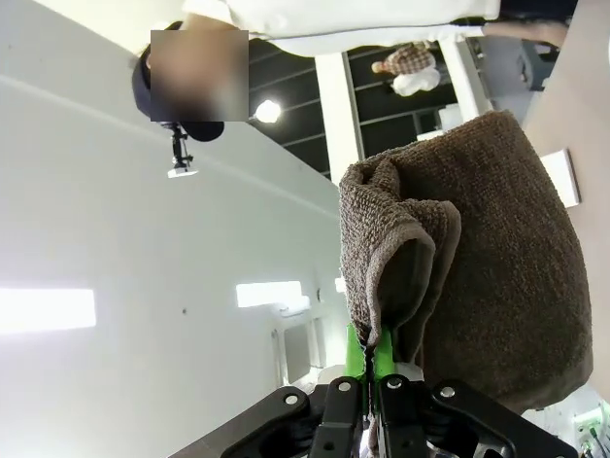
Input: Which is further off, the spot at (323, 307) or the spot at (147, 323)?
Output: the spot at (323, 307)
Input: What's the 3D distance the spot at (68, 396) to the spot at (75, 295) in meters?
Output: 0.47 metres
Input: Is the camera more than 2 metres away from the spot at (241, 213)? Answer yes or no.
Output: yes
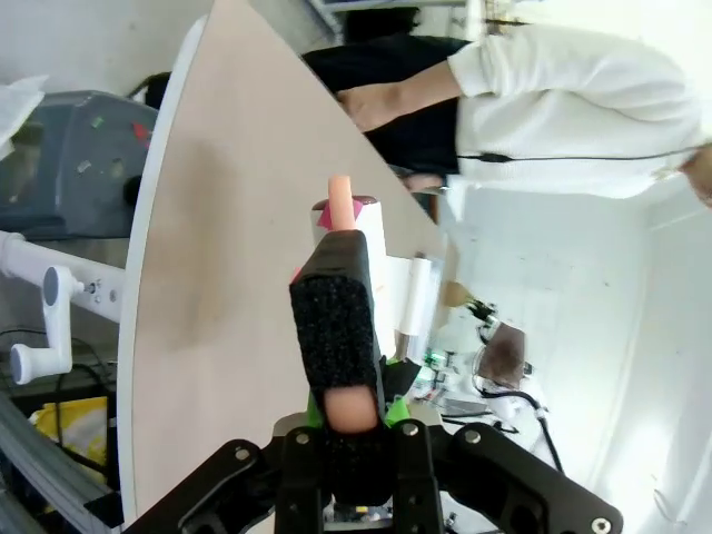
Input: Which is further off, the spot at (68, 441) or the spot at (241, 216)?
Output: the spot at (68, 441)
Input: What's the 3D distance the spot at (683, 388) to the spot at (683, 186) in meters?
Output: 1.70 metres
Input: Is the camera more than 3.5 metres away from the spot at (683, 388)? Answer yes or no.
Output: no
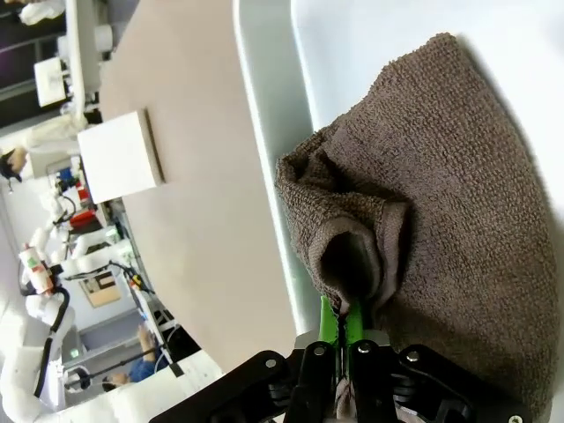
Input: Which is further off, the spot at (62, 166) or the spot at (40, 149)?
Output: the spot at (62, 166)
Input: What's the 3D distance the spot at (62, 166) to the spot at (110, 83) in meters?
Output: 5.31 metres
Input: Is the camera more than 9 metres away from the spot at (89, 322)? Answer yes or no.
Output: no
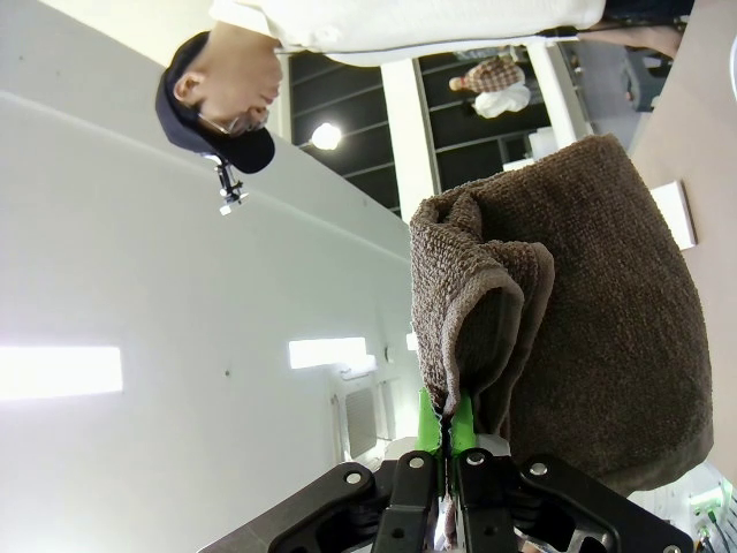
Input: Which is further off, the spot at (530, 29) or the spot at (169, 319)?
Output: the spot at (169, 319)
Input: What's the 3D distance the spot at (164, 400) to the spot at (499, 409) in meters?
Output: 1.83 metres
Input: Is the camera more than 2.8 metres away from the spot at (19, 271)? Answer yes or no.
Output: no
